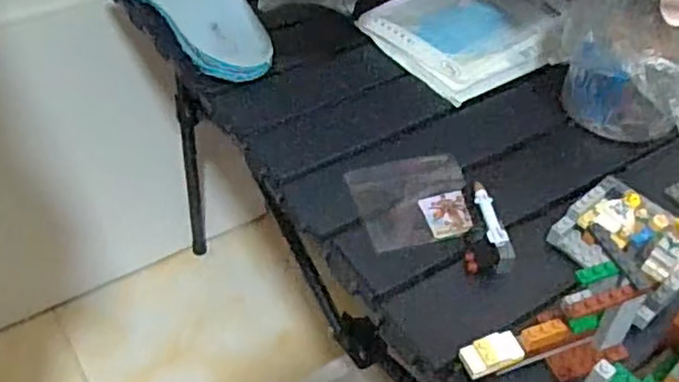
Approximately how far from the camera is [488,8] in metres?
0.652

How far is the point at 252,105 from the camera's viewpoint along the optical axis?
1.796ft

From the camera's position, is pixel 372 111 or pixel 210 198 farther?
pixel 210 198

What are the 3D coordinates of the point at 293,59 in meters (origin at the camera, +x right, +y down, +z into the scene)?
(-0.040, -0.114, 0.578)

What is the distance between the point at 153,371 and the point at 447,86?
0.571 m

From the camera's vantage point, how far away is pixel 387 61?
0.583m

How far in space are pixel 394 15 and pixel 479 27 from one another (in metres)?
0.081

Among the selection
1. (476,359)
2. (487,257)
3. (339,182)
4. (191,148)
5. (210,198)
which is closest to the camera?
(476,359)

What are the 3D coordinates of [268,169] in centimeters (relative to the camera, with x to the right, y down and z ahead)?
(-5.3, -1.6, 49.3)

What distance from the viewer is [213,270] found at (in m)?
1.019

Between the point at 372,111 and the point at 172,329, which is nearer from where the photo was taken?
the point at 372,111

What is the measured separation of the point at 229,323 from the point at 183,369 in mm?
89

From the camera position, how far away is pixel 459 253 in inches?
17.75

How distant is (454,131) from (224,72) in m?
0.197

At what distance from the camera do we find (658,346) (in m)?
0.405

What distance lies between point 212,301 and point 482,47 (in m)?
0.565

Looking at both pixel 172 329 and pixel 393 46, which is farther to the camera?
pixel 172 329

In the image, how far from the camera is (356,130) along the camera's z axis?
53.4 cm

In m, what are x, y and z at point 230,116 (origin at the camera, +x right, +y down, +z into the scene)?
(-0.089, -0.061, 0.542)

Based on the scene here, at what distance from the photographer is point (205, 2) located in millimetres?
626

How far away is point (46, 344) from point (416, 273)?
2.198 feet

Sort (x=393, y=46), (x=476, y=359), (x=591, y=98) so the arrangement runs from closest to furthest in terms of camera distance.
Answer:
(x=476, y=359) → (x=591, y=98) → (x=393, y=46)

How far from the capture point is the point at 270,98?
0.552 metres
